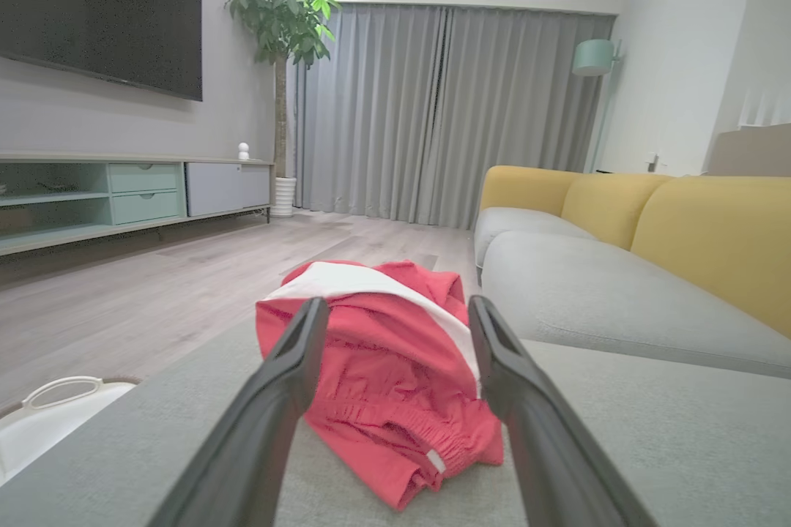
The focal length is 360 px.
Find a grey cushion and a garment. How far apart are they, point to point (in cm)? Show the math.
Grey cushion: at (579, 293), depth: about 76.0 cm
Garment: at (400, 416), depth: about 24.3 cm
Difference in the image plane: about 39.5 cm
Depth difference = 76.0 - 24.3 = 51.7 cm
Total distance = sqrt(difference in the image plane^2 + depth difference^2) = sqrt(39.5^2 + 51.7^2) = 65.1 cm
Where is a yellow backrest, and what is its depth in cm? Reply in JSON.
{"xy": [758, 236], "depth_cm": 86.4}
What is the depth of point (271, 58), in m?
2.95
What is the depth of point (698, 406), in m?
0.35
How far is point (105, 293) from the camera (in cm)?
134.9
